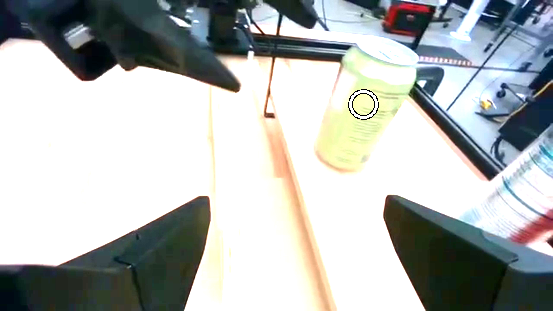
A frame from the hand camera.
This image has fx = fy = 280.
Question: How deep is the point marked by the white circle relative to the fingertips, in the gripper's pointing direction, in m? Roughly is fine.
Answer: About 0.14 meters

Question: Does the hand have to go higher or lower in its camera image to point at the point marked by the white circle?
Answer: Up

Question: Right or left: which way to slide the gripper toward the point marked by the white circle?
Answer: Right

